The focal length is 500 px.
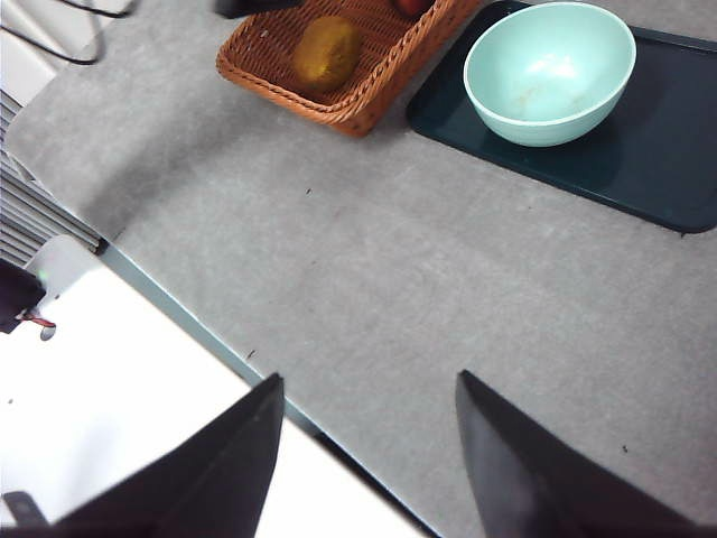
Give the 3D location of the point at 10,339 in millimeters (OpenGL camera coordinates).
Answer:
(-345, -69, -490)

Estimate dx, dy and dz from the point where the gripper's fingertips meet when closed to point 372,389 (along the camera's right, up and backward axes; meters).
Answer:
(0.003, -0.058, -0.240)

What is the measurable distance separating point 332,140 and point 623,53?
251 mm

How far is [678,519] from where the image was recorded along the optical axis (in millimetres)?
67

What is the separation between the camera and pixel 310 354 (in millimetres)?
391

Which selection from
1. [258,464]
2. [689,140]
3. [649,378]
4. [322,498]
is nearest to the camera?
[258,464]

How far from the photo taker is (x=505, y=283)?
36.8cm

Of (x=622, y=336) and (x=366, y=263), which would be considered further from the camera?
(x=366, y=263)

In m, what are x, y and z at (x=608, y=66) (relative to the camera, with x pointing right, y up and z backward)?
(0.183, 0.152, -0.385)

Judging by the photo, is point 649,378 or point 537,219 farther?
point 537,219

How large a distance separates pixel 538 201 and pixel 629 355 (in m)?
0.13

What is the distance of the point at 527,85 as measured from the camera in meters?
0.43

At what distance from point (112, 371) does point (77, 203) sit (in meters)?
0.22

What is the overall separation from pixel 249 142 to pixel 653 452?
0.43 metres

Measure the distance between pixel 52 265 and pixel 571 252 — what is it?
0.49 m

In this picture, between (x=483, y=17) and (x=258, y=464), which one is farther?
(x=483, y=17)

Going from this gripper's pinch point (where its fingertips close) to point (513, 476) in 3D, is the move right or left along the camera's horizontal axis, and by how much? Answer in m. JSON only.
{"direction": "right", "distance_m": 0.023}

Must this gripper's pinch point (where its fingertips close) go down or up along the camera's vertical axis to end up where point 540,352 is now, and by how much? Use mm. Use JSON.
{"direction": "down", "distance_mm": 27}

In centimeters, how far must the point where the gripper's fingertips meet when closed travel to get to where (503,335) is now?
24.7

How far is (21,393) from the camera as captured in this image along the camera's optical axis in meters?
0.46

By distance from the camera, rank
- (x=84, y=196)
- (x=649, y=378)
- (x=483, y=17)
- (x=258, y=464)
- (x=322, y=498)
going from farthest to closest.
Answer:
(x=84, y=196) > (x=483, y=17) > (x=322, y=498) > (x=649, y=378) > (x=258, y=464)

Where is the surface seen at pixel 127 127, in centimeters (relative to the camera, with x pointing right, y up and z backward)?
(-28.0, 16.3, -59.1)

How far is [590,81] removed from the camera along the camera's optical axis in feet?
1.32

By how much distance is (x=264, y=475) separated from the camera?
106 mm

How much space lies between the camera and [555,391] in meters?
0.33

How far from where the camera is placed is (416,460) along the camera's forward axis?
1.092 ft

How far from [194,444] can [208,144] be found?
1.625 feet
